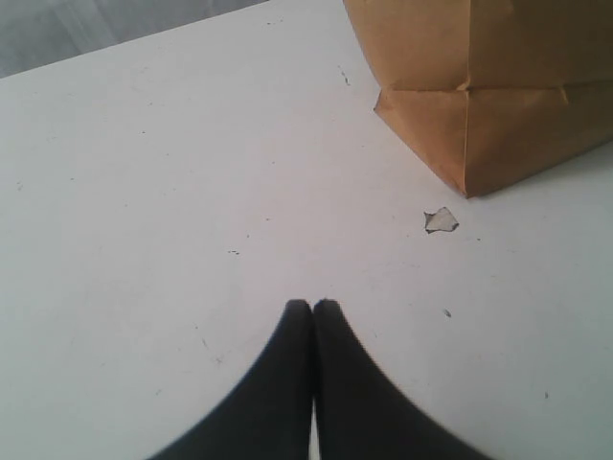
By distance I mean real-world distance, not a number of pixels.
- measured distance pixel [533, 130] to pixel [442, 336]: 129 mm
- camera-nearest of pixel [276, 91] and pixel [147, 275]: pixel [147, 275]
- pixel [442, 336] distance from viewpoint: 244 mm
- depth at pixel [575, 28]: 229 mm
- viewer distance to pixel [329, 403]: 74 mm
